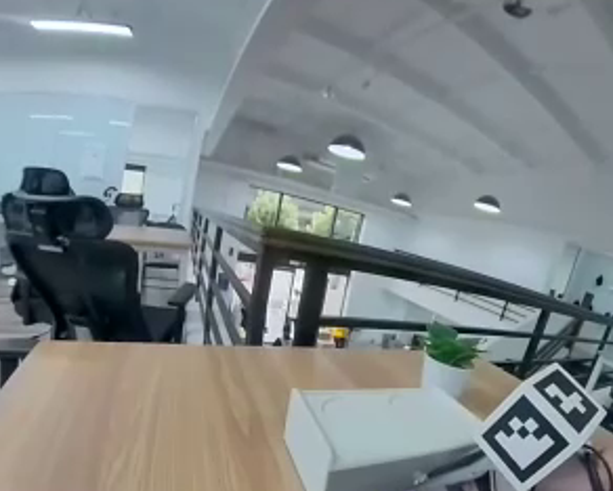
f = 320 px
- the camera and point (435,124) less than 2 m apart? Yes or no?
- no
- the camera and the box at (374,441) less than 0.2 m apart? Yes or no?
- no
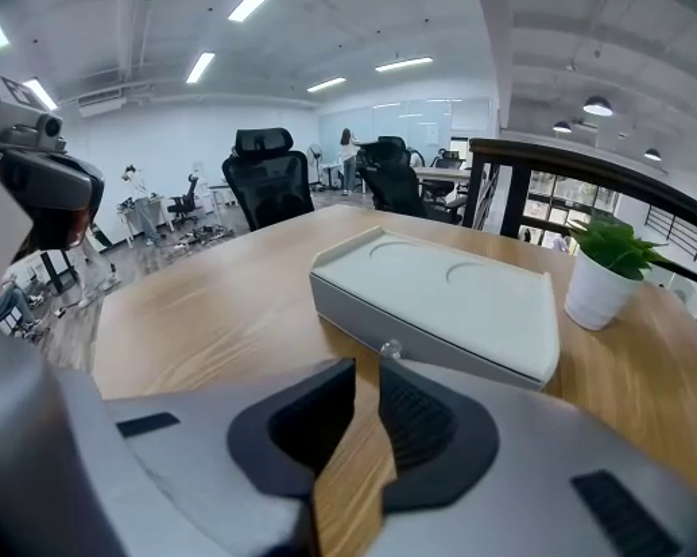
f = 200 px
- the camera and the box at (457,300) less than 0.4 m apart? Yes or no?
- yes
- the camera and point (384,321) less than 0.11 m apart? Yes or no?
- no
